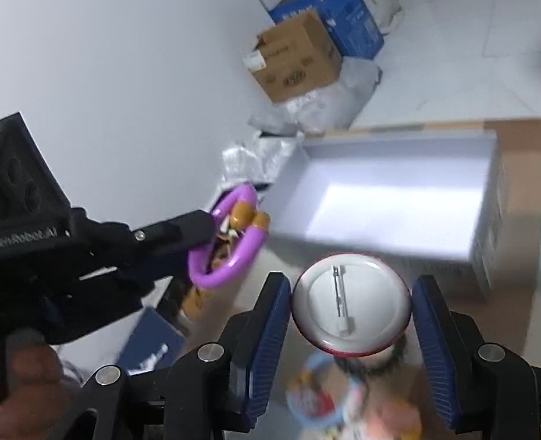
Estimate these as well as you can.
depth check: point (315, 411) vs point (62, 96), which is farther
point (62, 96)
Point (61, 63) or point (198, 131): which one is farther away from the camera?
point (198, 131)
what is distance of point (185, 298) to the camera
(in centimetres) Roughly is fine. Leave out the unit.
106
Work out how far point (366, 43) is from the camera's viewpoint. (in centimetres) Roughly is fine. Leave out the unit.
125
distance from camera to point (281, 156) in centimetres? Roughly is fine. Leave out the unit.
114
